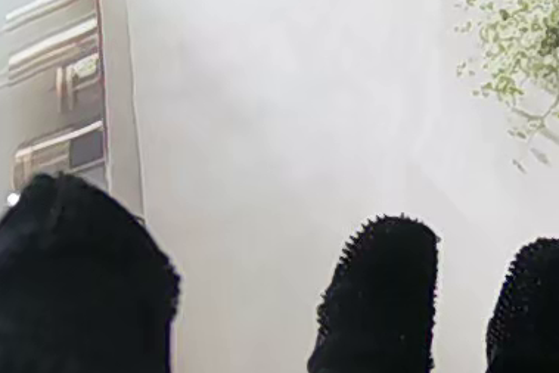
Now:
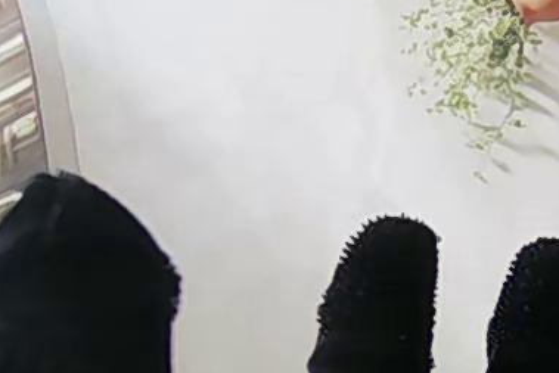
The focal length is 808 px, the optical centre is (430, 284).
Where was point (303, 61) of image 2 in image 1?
[358, 28]
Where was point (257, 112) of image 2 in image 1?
[308, 76]
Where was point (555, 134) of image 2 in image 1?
out of view
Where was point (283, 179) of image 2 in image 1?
[327, 146]
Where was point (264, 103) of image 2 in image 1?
[316, 68]
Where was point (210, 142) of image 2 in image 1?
[260, 101]
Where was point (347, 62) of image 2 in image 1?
[401, 34]
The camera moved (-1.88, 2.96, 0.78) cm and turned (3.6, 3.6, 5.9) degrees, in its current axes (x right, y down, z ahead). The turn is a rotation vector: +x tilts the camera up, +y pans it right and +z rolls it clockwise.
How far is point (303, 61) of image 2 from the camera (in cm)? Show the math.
Match in image 1: (358, 28)
Lens distortion: small
Corrected for the turn = (358, 28) rotated by (-3.6, -3.6, -5.9) degrees = (285, 92)
Disparity in y = 92 − 61 = 31 px
Pixels from centre = 92 − 284 = -192 px
Depth = (focal length × move down − pixels from centre × move ahead) ÷ disparity = (808 × 2.96 − (-192) × 0.78) ÷ 31 = (2391.68 − (-149.76)) ÷ 31 = 2541.44 ÷ 31 = 82.0 cm
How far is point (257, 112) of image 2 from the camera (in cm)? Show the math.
Match in image 1: (308, 76)
Lens distortion: small
Corrected for the turn = (308, 76) rotated by (-3.6, -3.6, -5.9) degrees = (239, 143)
Disparity in y = 143 − 112 = 31 px
Pixels from centre = 143 − 284 = -141 px
Depth = (focal length × move down − pixels from centre × move ahead) ÷ disparity = (808 × 2.96 − (-141) × 0.78) ÷ 31 = (2391.68 − (-109.98)) ÷ 31 = 2501.66 ÷ 31 = 80.7 cm
